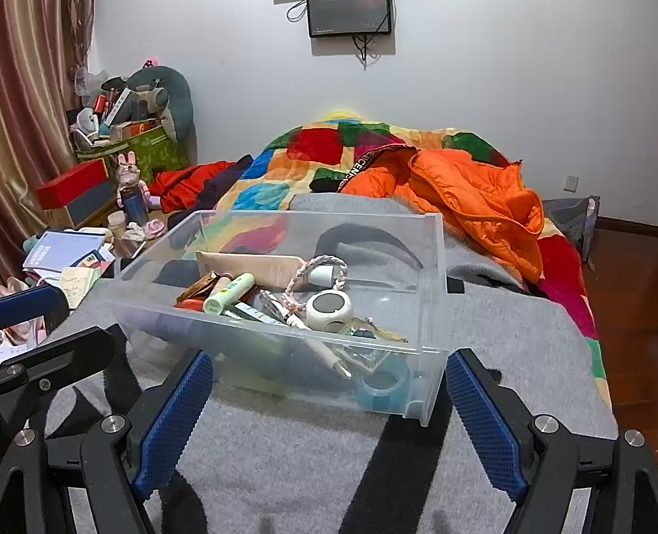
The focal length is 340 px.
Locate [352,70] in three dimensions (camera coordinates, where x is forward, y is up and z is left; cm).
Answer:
(152.2, 98.8, -11.7)

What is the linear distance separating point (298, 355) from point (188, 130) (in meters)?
1.932

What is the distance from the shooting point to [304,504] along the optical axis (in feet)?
0.528

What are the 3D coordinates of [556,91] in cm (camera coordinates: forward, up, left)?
(130.2, 89.8, -117.2)

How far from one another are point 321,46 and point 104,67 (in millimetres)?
1509

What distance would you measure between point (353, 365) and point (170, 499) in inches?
5.67

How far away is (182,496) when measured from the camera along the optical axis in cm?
16.1

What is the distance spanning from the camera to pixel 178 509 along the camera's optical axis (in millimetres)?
152

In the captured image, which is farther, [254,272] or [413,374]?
[254,272]

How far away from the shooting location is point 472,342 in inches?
10.02

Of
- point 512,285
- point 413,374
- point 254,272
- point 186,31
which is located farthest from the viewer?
point 186,31

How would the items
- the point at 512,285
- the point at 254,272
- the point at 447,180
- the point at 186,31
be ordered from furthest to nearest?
the point at 186,31 → the point at 447,180 → the point at 512,285 → the point at 254,272

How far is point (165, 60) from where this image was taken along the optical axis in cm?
160.9

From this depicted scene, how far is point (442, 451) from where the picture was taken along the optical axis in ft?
0.614

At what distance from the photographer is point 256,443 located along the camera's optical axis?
0.199 m

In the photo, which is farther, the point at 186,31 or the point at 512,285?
the point at 186,31

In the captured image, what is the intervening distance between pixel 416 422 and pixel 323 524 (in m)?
0.093

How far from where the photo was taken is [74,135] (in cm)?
154.3

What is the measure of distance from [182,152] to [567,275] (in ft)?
6.514

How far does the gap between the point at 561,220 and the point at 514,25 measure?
3.260 ft

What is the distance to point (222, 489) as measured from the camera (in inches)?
6.61

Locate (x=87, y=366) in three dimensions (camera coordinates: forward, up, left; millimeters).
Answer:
(111, -41, 99)

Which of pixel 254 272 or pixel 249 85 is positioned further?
pixel 249 85
